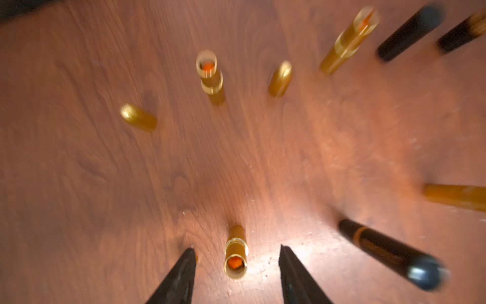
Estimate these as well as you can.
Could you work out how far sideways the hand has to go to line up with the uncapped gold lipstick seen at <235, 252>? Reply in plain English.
Around 0.003 m to the left.
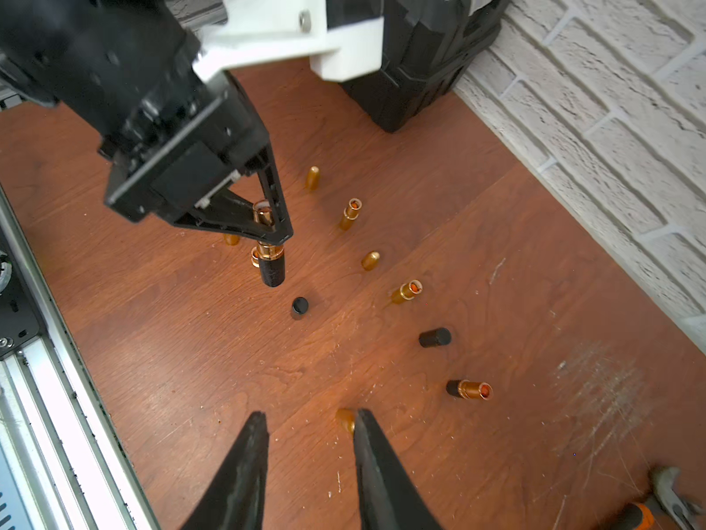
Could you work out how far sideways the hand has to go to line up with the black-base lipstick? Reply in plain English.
Around 0.177 m to the right.
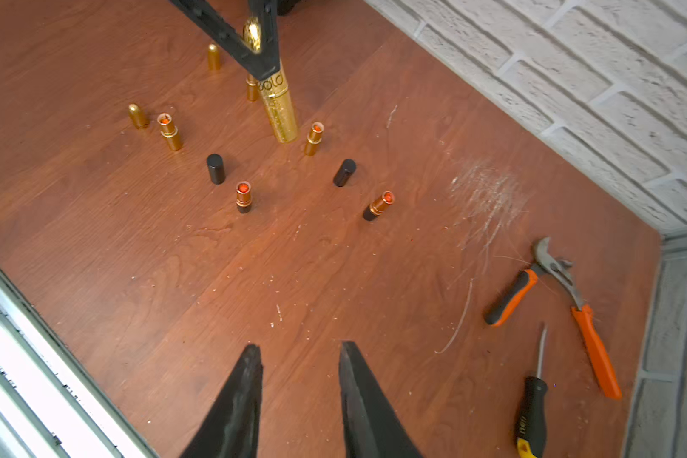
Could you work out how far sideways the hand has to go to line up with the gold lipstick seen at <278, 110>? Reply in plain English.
Around 0.019 m to the left.
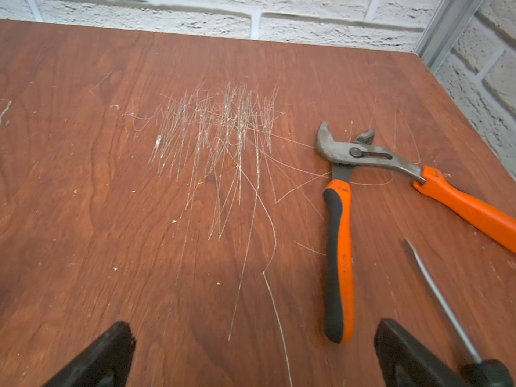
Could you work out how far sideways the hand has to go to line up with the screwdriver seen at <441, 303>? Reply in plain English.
Around 0.118 m to the right.
